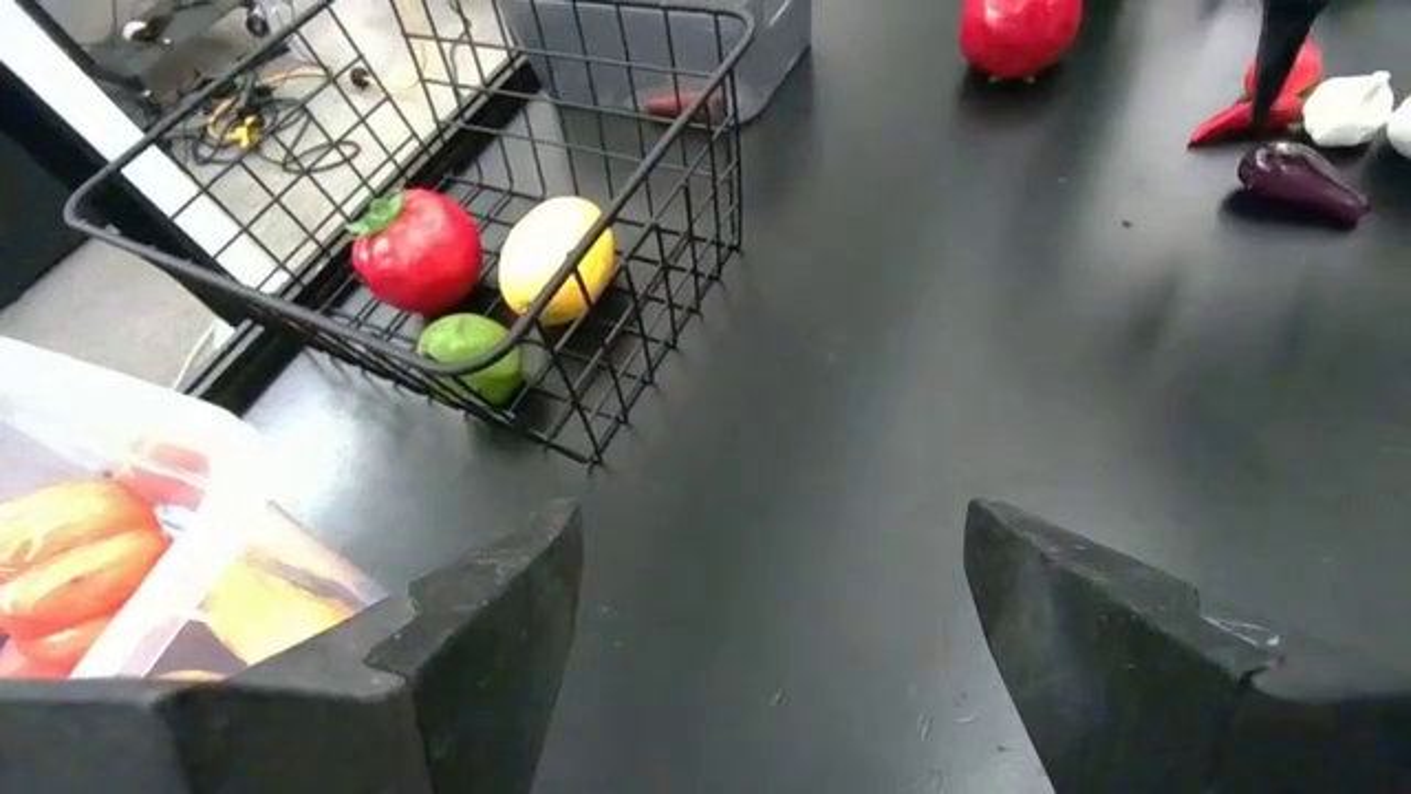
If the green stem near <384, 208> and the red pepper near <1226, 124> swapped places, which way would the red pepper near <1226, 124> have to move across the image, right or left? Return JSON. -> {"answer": "left"}
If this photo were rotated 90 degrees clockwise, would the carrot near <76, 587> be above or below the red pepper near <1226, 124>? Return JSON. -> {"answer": "above"}
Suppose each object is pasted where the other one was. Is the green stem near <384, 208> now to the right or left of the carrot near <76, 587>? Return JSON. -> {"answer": "left"}
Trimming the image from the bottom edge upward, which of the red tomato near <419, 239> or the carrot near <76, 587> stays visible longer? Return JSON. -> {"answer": "the red tomato"}
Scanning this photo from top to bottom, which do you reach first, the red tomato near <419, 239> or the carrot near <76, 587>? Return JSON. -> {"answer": "the red tomato"}
